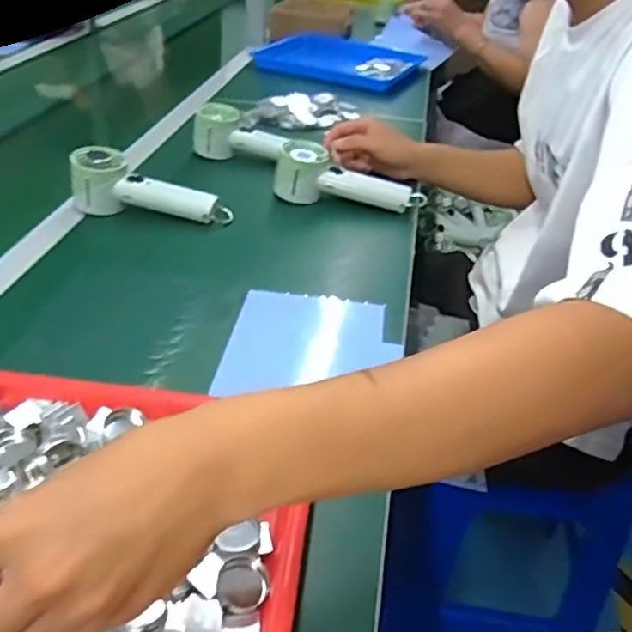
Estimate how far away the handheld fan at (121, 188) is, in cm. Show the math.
Opposite edges: (72, 199), (232, 211)
Physical size ≈ 19.2 cm
Apparent size = √((232 − 72)² + (211 − 199)²) = 160 px
Focal length ≈ 590 px
Distance = focal length × physical size / apparent size = 590 × 19.2 / 160 = 70.8 cm
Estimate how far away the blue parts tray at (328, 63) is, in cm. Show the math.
Opposite edges: (258, 48), (410, 77)
Physical size ≈ 33.7 cm
Apparent size = √((410 − 258)² + (77 − 48)²) = 155 px
Distance = focal length × physical size / apparent size = 590 × 33.7 / 155 = 128.3 cm
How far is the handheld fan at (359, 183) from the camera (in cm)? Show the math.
Opposite edges: (274, 182), (426, 197)
Physical size ≈ 19.7 cm
Apparent size = √((426 − 274)² + (197 − 182)²) = 153 px
Distance = focal length × physical size / apparent size = 590 × 19.7 / 153 = 76.0 cm
